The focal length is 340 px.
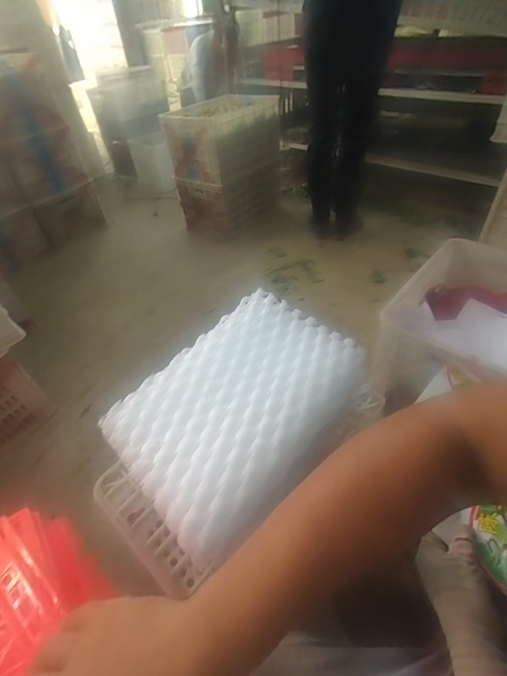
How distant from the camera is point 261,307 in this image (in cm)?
62.9

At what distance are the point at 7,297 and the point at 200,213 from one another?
1.14 metres

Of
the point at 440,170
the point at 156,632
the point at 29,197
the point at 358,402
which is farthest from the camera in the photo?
the point at 29,197

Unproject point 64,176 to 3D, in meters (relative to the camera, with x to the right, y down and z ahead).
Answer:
(-1.174, -1.001, 2.105)

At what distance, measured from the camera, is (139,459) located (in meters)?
0.47

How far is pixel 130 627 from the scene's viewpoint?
21.5 cm

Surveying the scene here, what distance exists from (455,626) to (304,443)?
0.24 m

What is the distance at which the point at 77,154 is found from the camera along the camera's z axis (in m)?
2.12

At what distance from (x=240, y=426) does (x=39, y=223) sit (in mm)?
2218

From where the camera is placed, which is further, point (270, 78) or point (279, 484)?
point (270, 78)

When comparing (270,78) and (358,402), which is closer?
(358,402)

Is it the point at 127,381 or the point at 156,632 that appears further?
the point at 127,381

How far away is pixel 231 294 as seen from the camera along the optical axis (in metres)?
1.44

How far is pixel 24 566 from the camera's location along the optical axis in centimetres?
33.6

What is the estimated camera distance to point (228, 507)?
1.353 ft

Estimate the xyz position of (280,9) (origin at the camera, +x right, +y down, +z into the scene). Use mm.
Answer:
(165, -2043, 2103)

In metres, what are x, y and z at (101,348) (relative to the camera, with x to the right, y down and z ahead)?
(-0.638, 0.045, 1.416)

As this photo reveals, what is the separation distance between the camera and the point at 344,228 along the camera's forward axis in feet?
6.26

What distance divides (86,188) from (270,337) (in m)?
2.23

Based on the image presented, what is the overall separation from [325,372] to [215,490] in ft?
0.75

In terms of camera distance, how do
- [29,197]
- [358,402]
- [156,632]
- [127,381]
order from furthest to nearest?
[29,197], [127,381], [358,402], [156,632]

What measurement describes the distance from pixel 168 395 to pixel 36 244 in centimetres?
208.3

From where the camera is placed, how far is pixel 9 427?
41.53 inches
